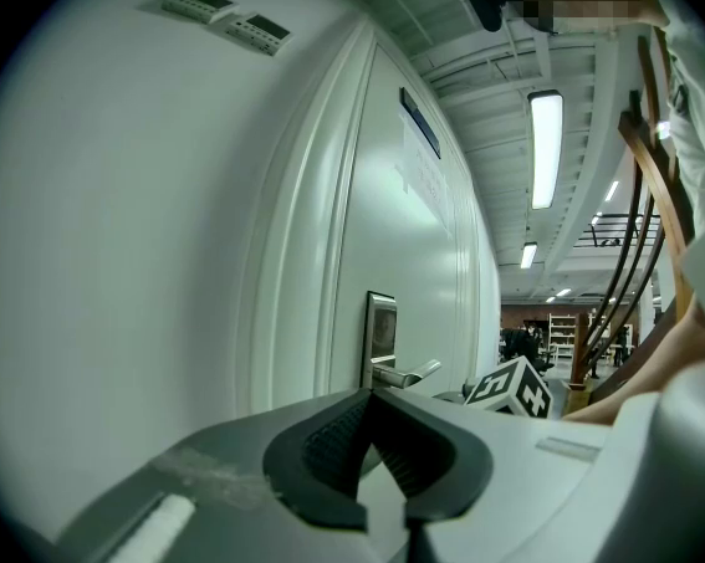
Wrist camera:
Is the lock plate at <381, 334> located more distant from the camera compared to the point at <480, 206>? No.
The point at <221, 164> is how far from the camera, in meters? 0.138m.
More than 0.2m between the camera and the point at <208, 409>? No.
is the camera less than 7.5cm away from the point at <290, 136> No.
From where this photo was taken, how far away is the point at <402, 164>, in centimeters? 38.9cm.
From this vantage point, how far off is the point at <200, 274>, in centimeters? 12.8cm.
